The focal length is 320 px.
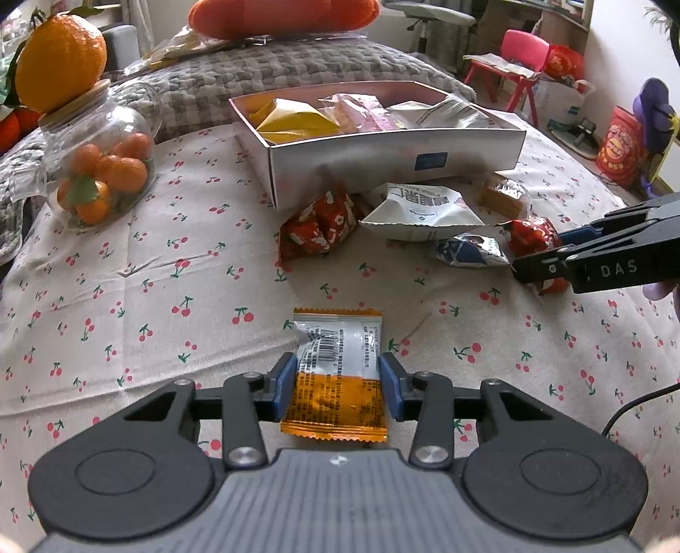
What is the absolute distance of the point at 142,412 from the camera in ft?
0.241

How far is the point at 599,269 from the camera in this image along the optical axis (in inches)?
4.42

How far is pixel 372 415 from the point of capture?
135 mm

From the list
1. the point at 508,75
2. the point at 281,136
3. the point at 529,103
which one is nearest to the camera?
the point at 281,136

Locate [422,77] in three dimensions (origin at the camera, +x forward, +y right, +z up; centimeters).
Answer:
(38.8, 12.9, 31.9)

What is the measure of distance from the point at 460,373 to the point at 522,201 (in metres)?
0.168

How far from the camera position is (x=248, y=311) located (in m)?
0.187

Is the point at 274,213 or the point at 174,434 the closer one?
the point at 174,434

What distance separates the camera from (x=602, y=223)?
16.7 cm

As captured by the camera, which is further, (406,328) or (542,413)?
(406,328)

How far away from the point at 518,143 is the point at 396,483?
315mm

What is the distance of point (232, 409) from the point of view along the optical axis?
8.0 centimetres

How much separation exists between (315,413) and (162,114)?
0.381 metres

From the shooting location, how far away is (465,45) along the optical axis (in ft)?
5.069

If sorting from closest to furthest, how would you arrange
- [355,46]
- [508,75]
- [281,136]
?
[281,136]
[355,46]
[508,75]

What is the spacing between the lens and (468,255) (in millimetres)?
195

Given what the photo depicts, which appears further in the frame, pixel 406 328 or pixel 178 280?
pixel 178 280

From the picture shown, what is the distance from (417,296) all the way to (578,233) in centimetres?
13.5

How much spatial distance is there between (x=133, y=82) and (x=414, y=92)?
0.416m

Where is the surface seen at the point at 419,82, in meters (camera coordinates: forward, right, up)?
(0.391, 0.124, 0.311)

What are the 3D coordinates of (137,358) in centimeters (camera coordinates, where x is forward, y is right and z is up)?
(16.3, -12.3, -4.3)

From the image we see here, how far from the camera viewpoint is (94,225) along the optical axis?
0.237 metres

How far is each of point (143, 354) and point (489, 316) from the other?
217 mm
